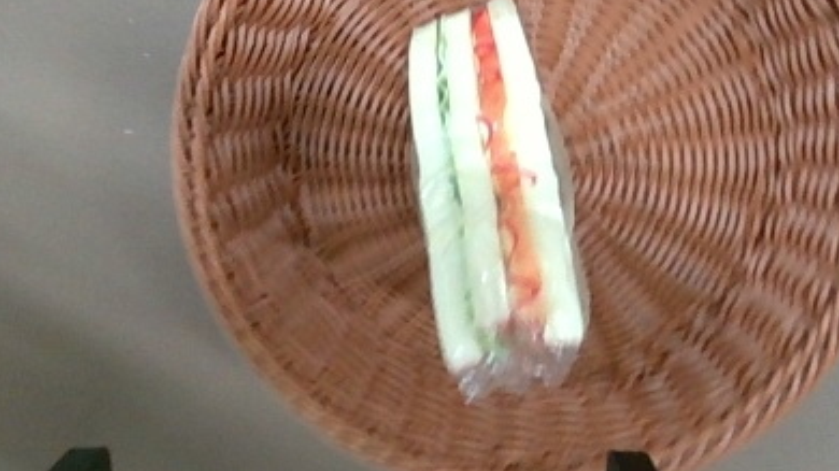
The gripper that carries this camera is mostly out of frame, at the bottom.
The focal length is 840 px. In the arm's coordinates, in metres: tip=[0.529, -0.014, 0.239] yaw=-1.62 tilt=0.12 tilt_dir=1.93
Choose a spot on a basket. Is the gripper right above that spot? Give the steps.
Basket: at (715, 46)
Spot straight below the gripper: (428, 271)
Gap right in the picture ≈ 0.113 m
Gap up in the picture ≈ 0.072 m
Picture right, in the arm's axes = (cos(yaw), sin(yaw)) = (cos(-1.62), sin(-1.62)) = (-0.049, -0.999)
Picture up, in the arm's axes = (-sin(yaw), cos(yaw)) = (0.999, -0.049)
Move = gap right × picture right + gap up × picture up = 0.113 × (-0.049, -0.999) + 0.072 × (0.999, -0.049) = (0.066, -0.116) m
Target = tip + move = (0.529, -0.014) + (0.066, -0.116) = (0.595, -0.130) m
Distance to move = √(0.066² + (-0.116)²) = 0.133 m
Lined up (within 0.02 m)? 0.133 ≥ 0.02, so no
